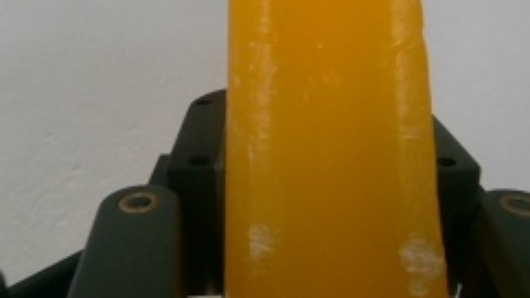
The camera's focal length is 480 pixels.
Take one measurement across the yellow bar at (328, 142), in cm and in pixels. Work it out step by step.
Physical size ≈ 3.4 cm
Edge pixels: (226, 142), (432, 142)
Size in pixels = 432 − 226 = 206 px
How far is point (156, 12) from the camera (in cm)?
17.9
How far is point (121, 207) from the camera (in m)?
0.076
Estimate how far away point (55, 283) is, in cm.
7.2
